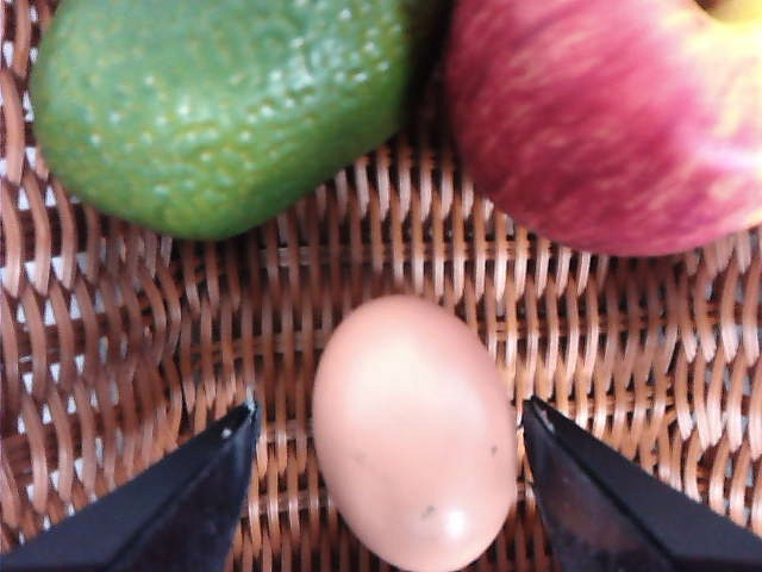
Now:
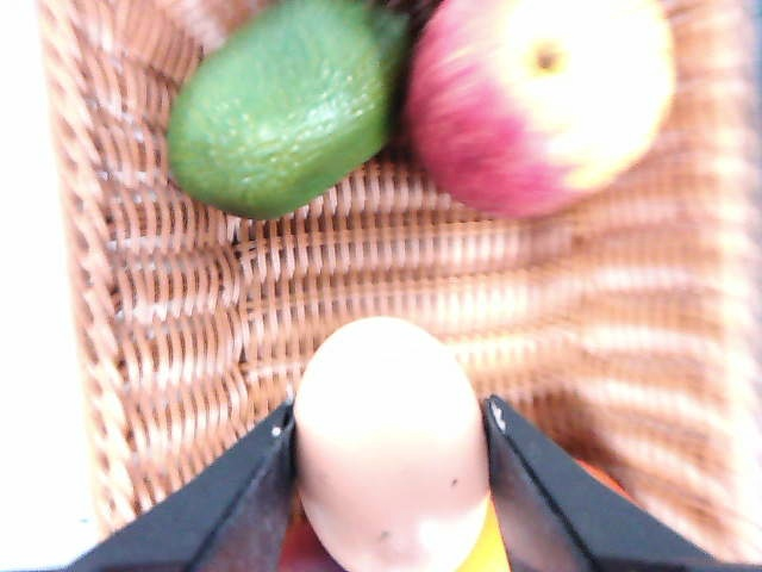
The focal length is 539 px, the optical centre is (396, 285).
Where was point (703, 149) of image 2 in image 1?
out of view
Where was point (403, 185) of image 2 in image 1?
[427, 183]
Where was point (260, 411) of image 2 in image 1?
hidden
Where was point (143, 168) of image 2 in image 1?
[4, 153]
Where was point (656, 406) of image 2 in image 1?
out of view
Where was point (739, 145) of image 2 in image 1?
out of view
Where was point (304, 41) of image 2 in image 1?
out of view
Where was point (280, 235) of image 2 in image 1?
[241, 249]
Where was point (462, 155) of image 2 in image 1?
[547, 168]
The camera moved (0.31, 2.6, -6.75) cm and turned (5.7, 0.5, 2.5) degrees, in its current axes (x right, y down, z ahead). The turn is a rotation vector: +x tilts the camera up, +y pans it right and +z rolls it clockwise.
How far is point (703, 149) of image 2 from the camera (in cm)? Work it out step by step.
Same point in image 1: out of view, so can't triangulate
Depth by eye ≈ 16.1 cm
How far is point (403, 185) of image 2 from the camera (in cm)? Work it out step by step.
Same point in image 1: (427, 183)
Lens distortion: small
Without the rotation = (427, 183) rotated by (-5.7, -0.5, -2.5) degrees = (419, 237)
Disparity in y = 237 − 185 = 52 px
Pixels from centre = 237 − 285 = -48 px
Depth = (focal length × move down − pixels from centre × move ahead) / disparity = (539 × 2.6 − (-48) × (-6.75)) / 52 = (1401.4 − 324) / 52 = 1077.4 / 52 = 20.7 cm
